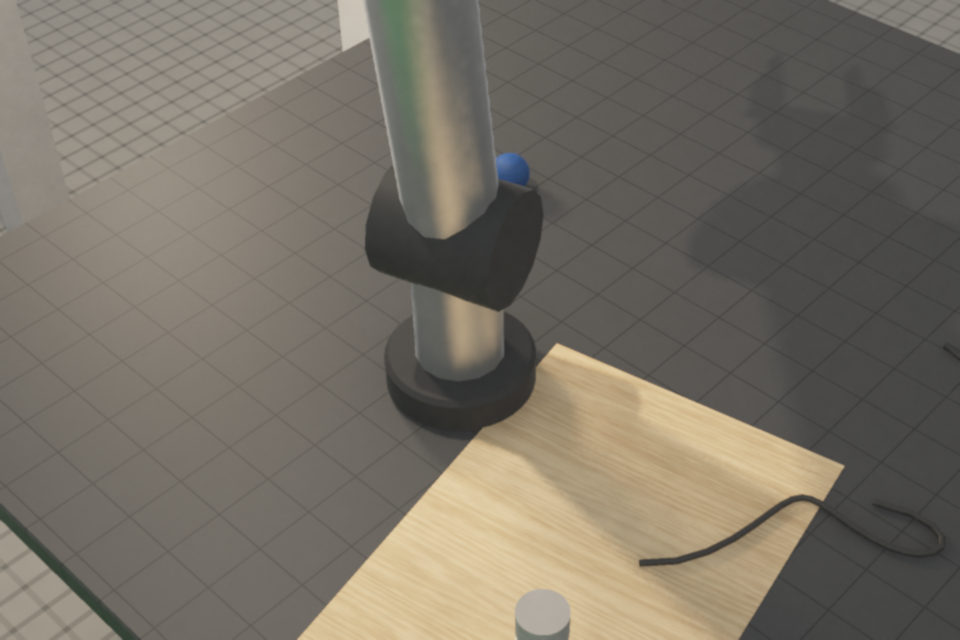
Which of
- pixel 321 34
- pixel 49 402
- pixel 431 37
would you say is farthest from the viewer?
pixel 321 34

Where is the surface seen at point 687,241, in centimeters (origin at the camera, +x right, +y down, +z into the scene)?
(19.7, -7.4, 134.6)

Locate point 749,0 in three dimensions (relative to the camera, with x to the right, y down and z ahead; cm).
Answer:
(31.7, -37.5, 166.8)

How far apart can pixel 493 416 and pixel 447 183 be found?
23.4 centimetres

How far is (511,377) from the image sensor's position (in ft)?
3.829

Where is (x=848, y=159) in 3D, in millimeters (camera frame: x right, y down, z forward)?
(373, -162, 1436)

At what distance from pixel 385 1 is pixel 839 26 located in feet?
2.874

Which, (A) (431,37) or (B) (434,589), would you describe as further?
(B) (434,589)

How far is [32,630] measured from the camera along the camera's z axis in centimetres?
199.0

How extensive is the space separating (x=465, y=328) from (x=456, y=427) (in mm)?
90

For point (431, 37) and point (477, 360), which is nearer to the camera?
point (431, 37)

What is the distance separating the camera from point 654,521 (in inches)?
43.24

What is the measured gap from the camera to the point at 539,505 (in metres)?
1.112

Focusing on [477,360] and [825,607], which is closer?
[825,607]

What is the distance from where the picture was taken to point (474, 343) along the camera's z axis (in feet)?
3.740

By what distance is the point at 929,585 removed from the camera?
105.0 cm

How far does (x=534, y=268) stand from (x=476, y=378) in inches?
7.48

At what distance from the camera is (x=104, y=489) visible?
3.721 feet

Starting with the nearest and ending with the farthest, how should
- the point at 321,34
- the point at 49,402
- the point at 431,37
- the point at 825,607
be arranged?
1. the point at 431,37
2. the point at 825,607
3. the point at 49,402
4. the point at 321,34

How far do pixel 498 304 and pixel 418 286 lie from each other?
2.71 inches

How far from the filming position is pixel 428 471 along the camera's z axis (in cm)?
114.1

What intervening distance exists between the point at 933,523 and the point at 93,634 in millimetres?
1294

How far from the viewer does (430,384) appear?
1.163 m
